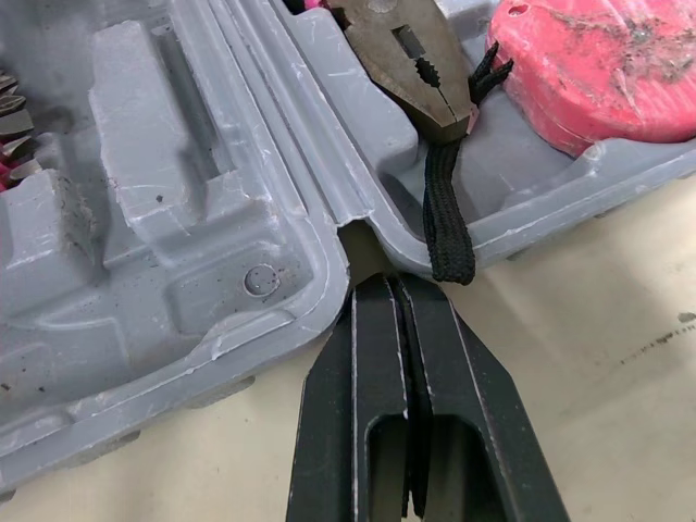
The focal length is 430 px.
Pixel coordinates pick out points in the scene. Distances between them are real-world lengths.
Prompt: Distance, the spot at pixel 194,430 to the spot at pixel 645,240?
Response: 12.1cm

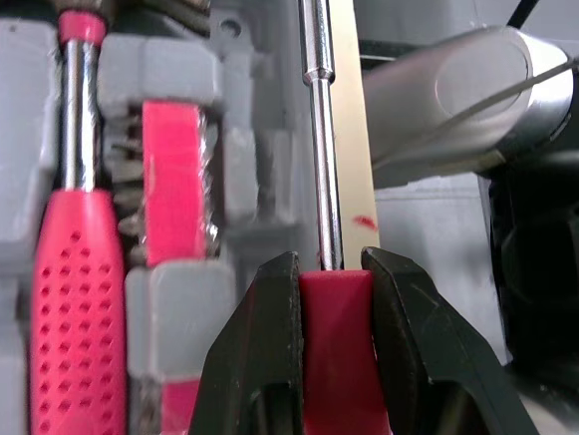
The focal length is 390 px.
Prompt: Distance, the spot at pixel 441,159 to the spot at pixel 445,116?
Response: 3.1cm

